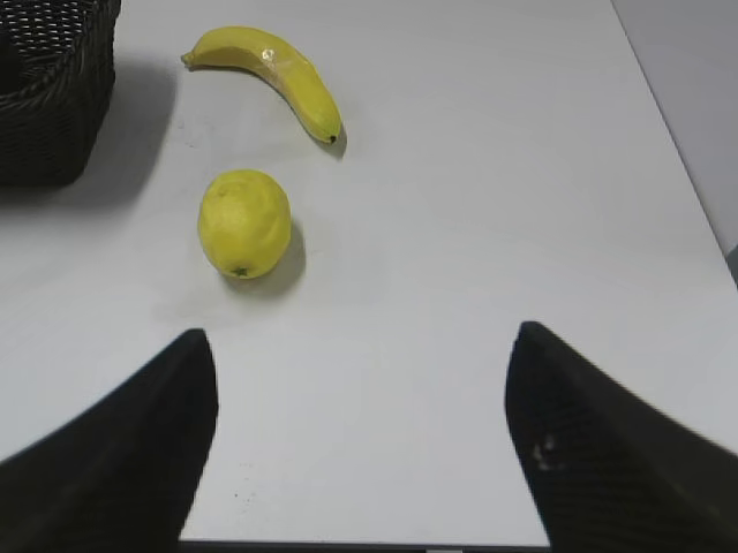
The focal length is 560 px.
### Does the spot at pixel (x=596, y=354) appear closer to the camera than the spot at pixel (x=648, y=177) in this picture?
yes

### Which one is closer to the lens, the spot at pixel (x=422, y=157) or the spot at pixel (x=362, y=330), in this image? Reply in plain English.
Of the spot at pixel (x=422, y=157) and the spot at pixel (x=362, y=330), the lower depth value goes to the spot at pixel (x=362, y=330).

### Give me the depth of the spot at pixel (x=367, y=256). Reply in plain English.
The spot at pixel (x=367, y=256) is at a depth of 41.2 cm.

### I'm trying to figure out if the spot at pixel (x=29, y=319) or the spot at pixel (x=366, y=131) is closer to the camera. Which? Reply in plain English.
The nearer to the camera, of the spot at pixel (x=29, y=319) and the spot at pixel (x=366, y=131), is the spot at pixel (x=29, y=319).

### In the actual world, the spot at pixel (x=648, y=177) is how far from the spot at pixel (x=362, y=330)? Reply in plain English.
From the spot at pixel (x=648, y=177) to the spot at pixel (x=362, y=330) it is 26.4 cm.

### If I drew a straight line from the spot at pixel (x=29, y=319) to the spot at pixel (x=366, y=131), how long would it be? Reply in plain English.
The spot at pixel (x=29, y=319) and the spot at pixel (x=366, y=131) are 29.3 cm apart.

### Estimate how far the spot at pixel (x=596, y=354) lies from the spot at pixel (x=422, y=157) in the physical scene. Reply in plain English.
The segment joining the spot at pixel (x=422, y=157) and the spot at pixel (x=596, y=354) has a length of 20.8 cm.

